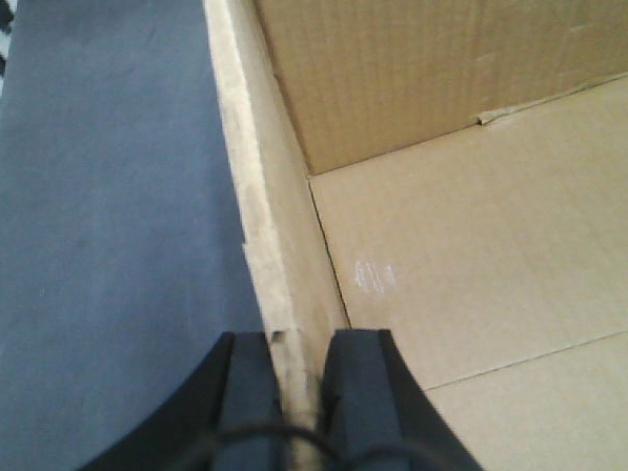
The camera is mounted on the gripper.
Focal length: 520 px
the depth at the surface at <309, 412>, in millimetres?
88 mm

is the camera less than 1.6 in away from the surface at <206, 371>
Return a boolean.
False

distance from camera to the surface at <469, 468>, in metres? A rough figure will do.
0.07 m

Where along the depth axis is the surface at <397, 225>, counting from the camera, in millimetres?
316 mm

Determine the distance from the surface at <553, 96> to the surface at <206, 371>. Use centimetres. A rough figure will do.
32 cm

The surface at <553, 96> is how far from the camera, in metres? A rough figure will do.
0.33 m

